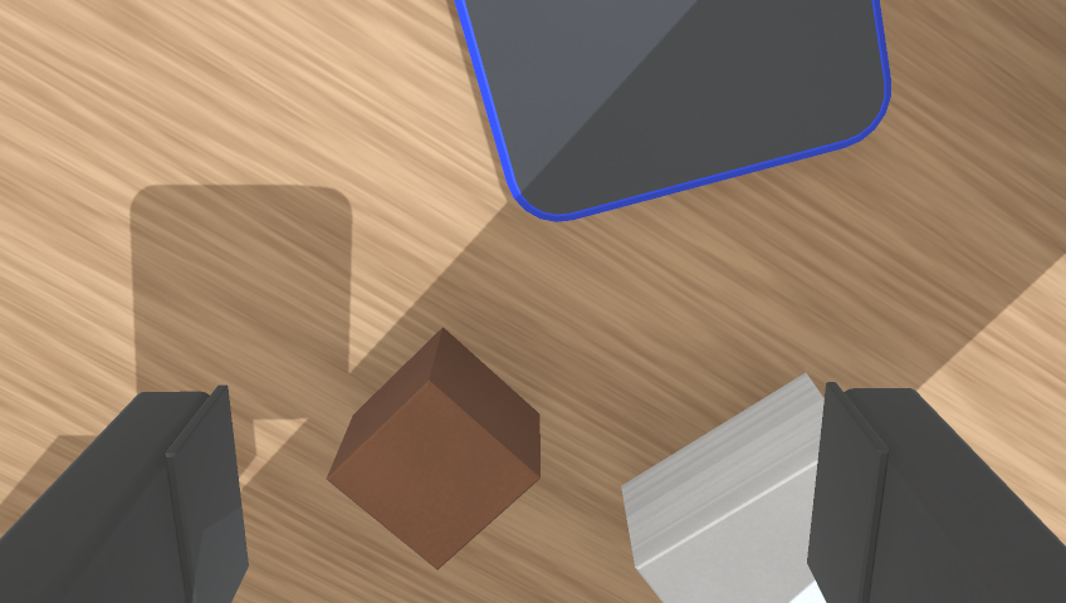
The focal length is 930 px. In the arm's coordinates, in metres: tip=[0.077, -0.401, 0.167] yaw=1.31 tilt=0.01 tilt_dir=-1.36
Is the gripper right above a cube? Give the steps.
Cube: pixel (439, 450)
Going straight down, the gripper lands at: (530, 248)
Error right in the picture: about -0.017 m
Error up in the picture: about -0.032 m
Picture right, in the arm's axes = (cos(yaw), sin(yaw)) = (cos(1.31), sin(1.31)) = (0.258, 0.966)
Picture up, in the arm's axes = (-sin(yaw), cos(yaw)) = (-0.966, 0.258)
Move = error right * picture right + error up * picture up = -0.017 * (0.258, 0.966) + (-0.032) * (-0.966, 0.258) = (0.027, -0.025) m
Target = tip + move = (0.077, -0.401) + (0.027, -0.025) = (0.104, -0.426) m
Length of the move = sqrt(0.027^2 + (-0.025)^2) = 0.037 m
Lined up (within 0.02 m)? 0.037 >= 0.02, so no
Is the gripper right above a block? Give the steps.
Block: pixel (733, 508)
Going straight down, the gripper lands at: (530, 248)
Error right in the picture: about 0.039 m
Error up in the picture: about -0.043 m
Picture right, in the arm's axes = (cos(yaw), sin(yaw)) = (cos(1.31), sin(1.31)) = (0.258, 0.966)
Picture up, in the arm's axes = (-sin(yaw), cos(yaw)) = (-0.966, 0.258)
Move = error right * picture right + error up * picture up = 0.039 * (0.258, 0.966) + (-0.043) * (-0.966, 0.258) = (0.052, 0.027) m
Target = tip + move = (0.077, -0.401) + (0.052, 0.027) = (0.129, -0.374) m
Length of the move = sqrt(0.052^2 + 0.027^2) = 0.059 m
Lined up (within 0.02 m)? 0.059 >= 0.02, so no
